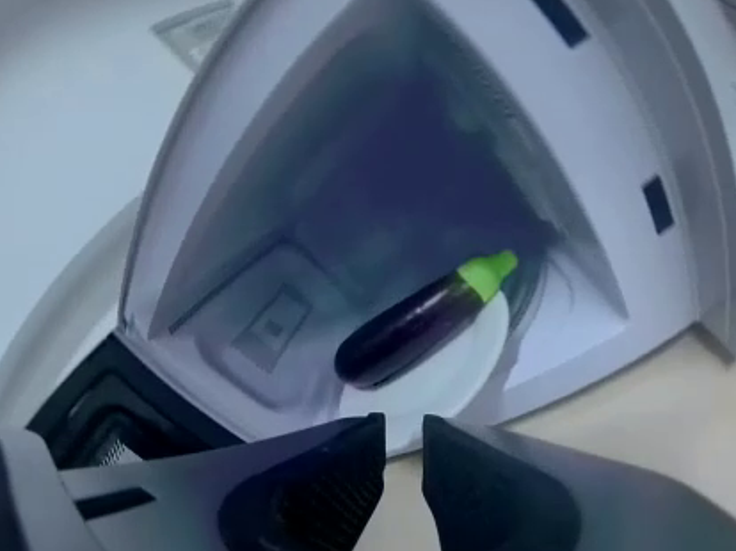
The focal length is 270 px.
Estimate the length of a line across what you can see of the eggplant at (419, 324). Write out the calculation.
Actual size ≈ 17.7 cm
Edge pixels: (340, 377), (516, 260)
Size in pixels = sqrt((516 - 340)^2 + (377 - 260)^2) = 211 px
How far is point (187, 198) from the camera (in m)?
0.097
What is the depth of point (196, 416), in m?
0.180
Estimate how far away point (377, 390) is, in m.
0.226
